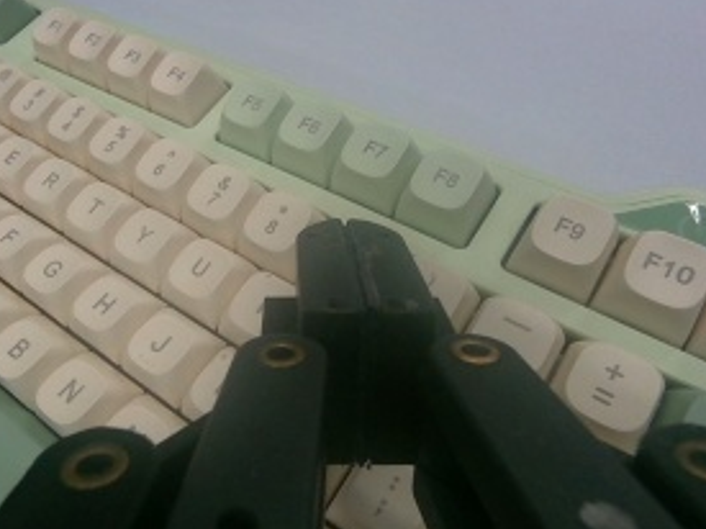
From the keyboard near [80, 222], how far is the surface at [301, 8]?
14.9 centimeters.
So how far is the surface at [460, 486] from the surface at [240, 178]?
9.1 centimeters.
Measure the straight-line distance from the surface at [224, 363] to the surface at [427, 150].
6.9 centimeters.
I'm wondering how far the surface at [689, 88] is from the surface at [386, 296].
16.8 centimeters.
